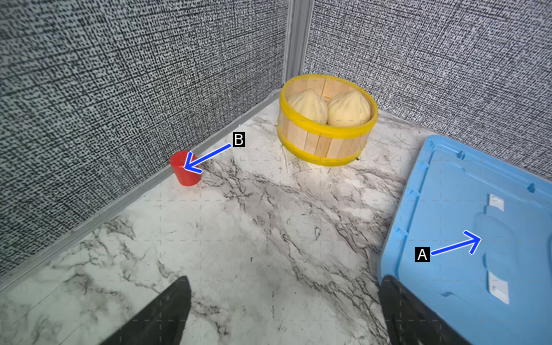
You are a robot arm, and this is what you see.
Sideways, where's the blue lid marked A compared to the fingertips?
255 millimetres right.

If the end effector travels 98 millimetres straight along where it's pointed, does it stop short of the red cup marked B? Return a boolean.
True

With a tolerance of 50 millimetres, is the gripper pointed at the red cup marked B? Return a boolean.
False

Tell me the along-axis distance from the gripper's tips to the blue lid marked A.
The blue lid marked A is 126 millimetres ahead.

